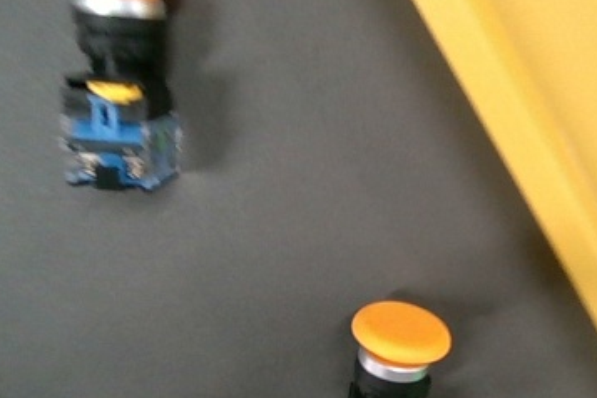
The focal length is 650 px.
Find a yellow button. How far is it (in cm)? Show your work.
Location: (402, 333)
Edge pixels: (354, 315), (448, 352)
Apparent size = sqrt((448 - 354)**2 + (352 - 315)**2) = 101 px
Physical size ~ 3.9 cm
Distance from the camera = focal length * physical size / apparent size = 650 * 3.9 / 101 = 25.1 cm
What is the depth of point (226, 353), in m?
0.282
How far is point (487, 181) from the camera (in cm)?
26.0
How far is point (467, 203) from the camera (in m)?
0.263
